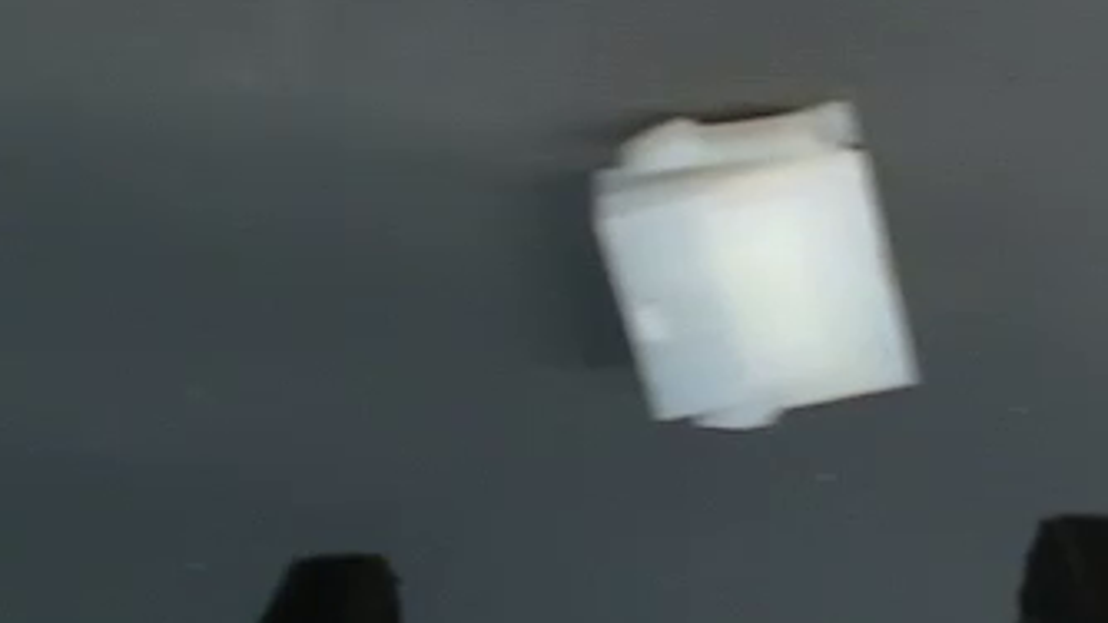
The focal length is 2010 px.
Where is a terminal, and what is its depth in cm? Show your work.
Position in the image: (754, 266)
Edge pixels: (713, 122), (786, 411)
Apparent size = √((786 − 713)² + (411 − 122)²) = 298 px
Actual size ≈ 2.8 cm
Distance = focal length × actual size / apparent size = 2010 × 2.8 / 298 = 18.9 cm
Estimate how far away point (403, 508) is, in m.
0.201
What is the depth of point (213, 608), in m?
0.206
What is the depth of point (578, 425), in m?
0.197
